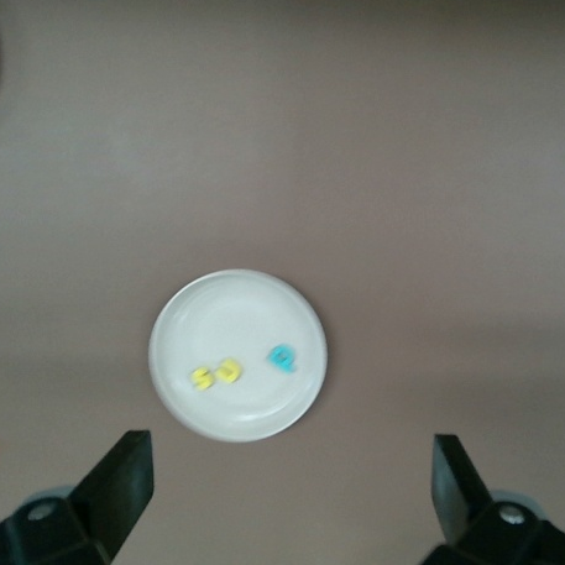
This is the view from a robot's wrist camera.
The approach depth from the fingertips to the beige plate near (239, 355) is about 393 mm.
The lateral move that lines the hand up with the beige plate is 90 mm left.
